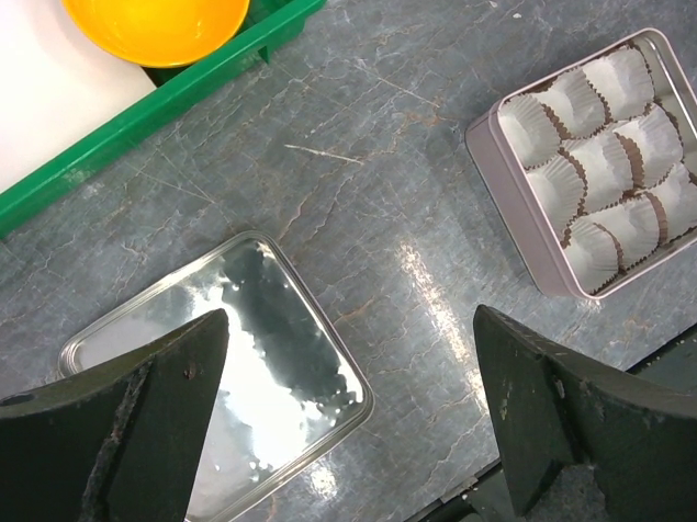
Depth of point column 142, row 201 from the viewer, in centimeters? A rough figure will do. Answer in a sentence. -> Its depth is about 34cm.
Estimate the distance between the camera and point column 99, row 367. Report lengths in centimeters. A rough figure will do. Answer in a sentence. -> I'd say 9cm.
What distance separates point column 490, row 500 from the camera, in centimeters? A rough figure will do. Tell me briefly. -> 38cm, roughly.
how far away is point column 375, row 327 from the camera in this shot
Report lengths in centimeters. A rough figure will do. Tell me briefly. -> Estimated at 37cm.
